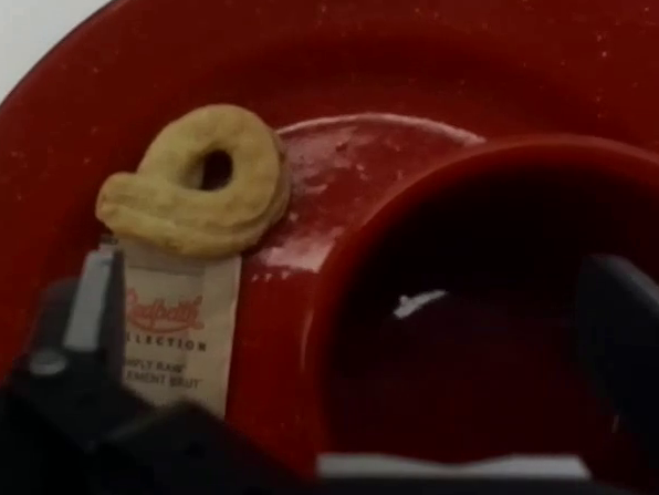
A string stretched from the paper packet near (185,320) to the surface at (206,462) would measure 13.5 centimetres.
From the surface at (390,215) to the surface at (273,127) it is 8.7 centimetres.
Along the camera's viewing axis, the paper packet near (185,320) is 22.3 centimetres out.
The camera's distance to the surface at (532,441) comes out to 21.9 centimetres.
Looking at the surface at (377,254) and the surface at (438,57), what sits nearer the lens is the surface at (377,254).
